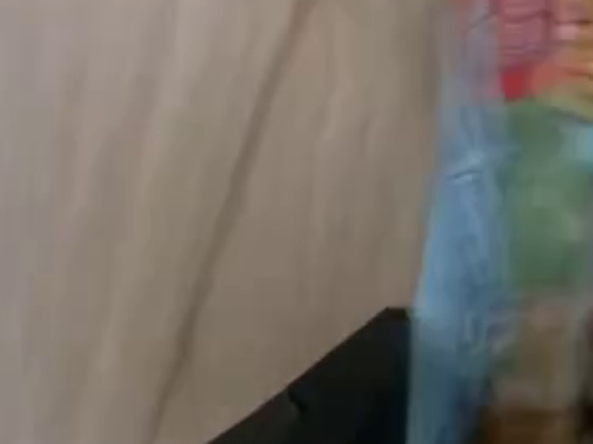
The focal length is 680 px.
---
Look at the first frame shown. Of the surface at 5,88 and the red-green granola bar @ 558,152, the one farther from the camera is the surface at 5,88.
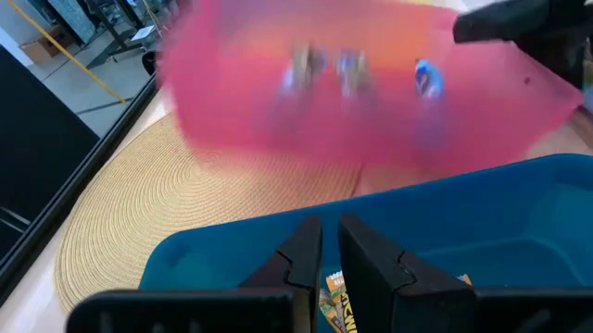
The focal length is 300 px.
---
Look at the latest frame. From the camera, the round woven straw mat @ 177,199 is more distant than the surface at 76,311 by 29 cm.
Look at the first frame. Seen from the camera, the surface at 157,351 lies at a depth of 10 cm.
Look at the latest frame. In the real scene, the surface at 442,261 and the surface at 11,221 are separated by 102 cm, point to point.
